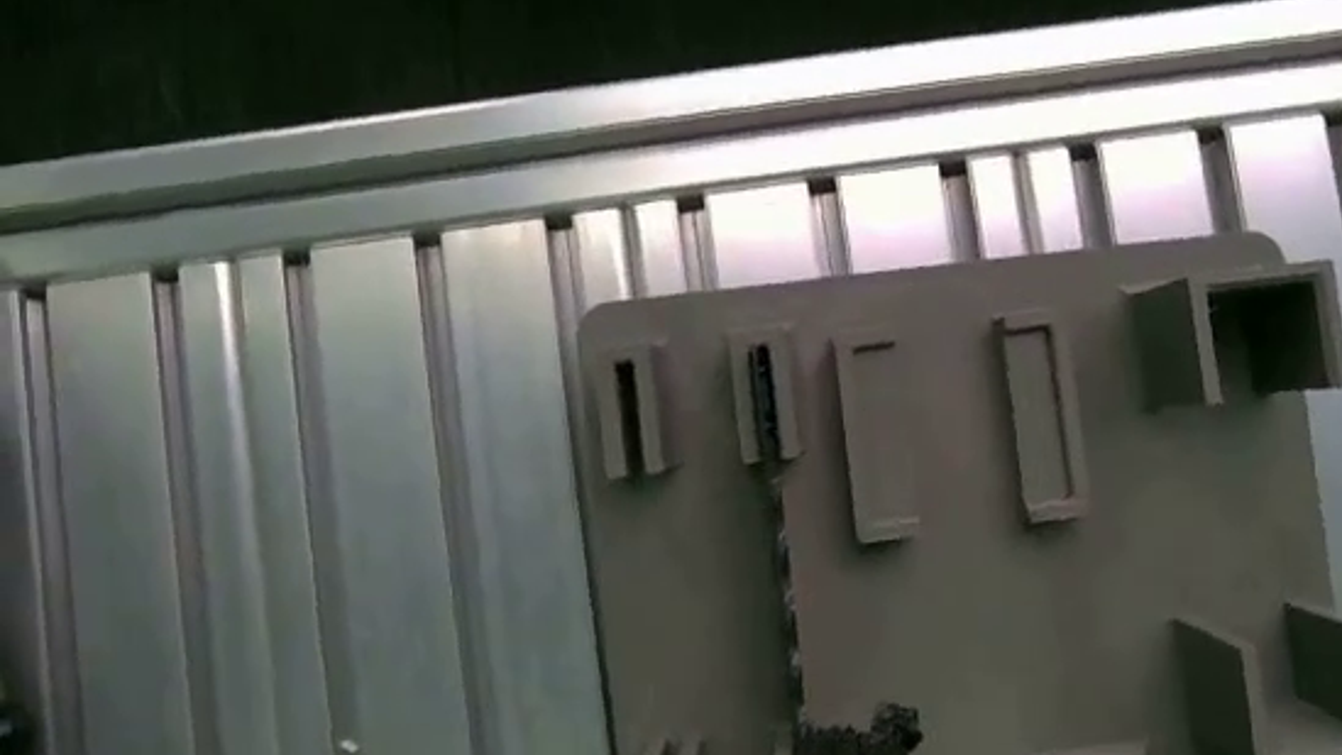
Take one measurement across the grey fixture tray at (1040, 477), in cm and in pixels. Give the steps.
True span ≈ 20.7 cm
Edge pixels: (605, 650), (1327, 571)
Apparent span = √((1327 − 605)² + (650 − 571)²) = 726 px
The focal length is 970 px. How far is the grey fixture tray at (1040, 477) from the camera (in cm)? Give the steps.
Distance = focal length × true span ÷ apparent span = 970 × 20.7 ÷ 726 = 27.7 cm
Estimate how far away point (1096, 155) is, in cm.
28.9
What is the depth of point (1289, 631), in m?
0.272
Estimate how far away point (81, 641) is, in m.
0.275
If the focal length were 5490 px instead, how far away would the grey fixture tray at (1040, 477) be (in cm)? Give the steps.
Distance = focal length × true span ÷ apparent span = 5490 × 20.7 ÷ 726 = 156.5 cm
